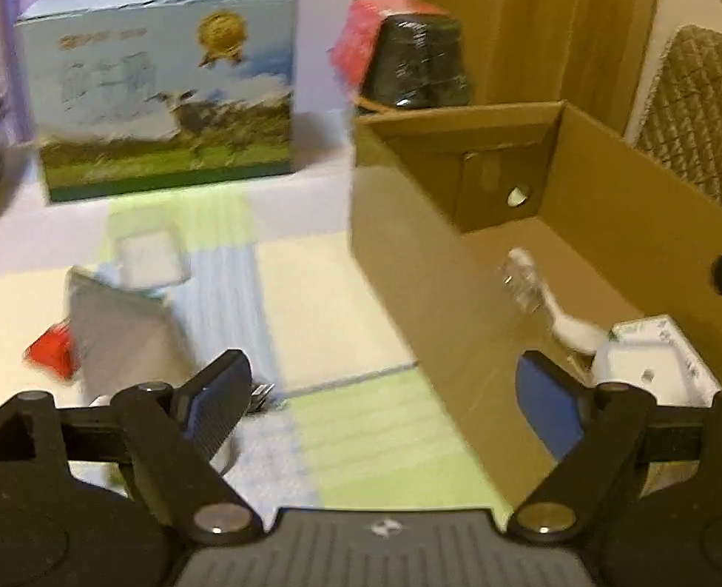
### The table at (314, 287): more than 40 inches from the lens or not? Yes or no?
No.

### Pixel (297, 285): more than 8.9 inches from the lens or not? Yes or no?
Yes.

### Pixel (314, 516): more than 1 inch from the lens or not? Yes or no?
Yes.

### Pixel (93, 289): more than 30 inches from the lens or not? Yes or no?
No.

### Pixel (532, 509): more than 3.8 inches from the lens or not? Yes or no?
No.

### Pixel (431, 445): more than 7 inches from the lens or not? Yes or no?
Yes.

